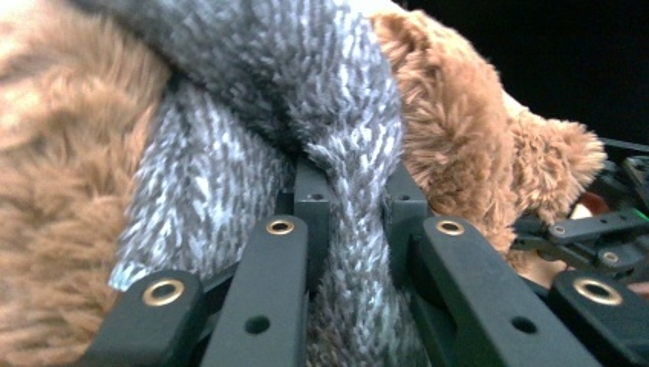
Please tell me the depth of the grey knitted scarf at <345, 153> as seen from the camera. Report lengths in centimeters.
8.9 centimeters.
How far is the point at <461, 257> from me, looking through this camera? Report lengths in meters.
0.067 meters.
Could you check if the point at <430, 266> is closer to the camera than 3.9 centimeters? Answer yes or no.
No.
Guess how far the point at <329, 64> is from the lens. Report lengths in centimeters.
8.9 centimeters.
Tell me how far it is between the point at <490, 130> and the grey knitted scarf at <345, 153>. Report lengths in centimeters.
5.4 centimeters.
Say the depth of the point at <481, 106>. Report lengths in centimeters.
10.6 centimeters.
